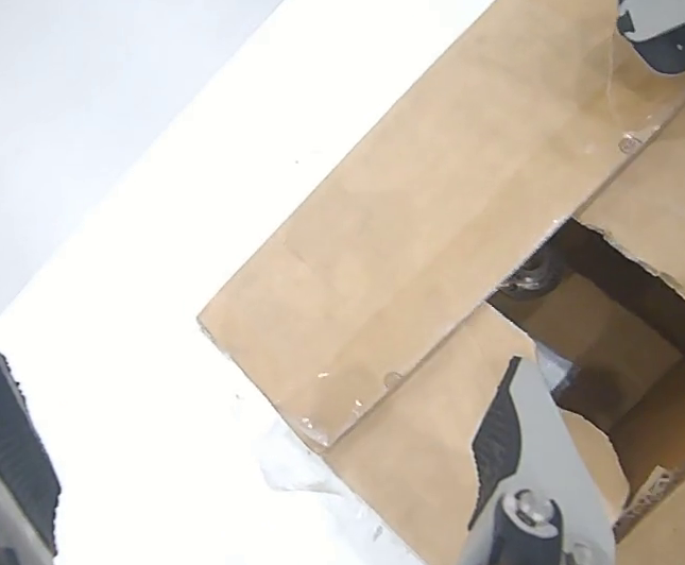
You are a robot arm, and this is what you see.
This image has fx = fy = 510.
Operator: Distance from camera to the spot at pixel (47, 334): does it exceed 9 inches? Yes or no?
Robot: Yes
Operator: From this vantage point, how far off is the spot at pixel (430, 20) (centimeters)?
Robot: 53.2 centimeters
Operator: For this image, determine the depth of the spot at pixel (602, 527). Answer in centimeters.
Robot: 9.1 centimeters
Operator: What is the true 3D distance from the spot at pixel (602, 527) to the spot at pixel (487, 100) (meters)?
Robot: 0.268 meters
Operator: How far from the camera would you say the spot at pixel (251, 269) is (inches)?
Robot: 12.3 inches
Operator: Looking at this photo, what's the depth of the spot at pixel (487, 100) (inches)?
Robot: 12.3 inches
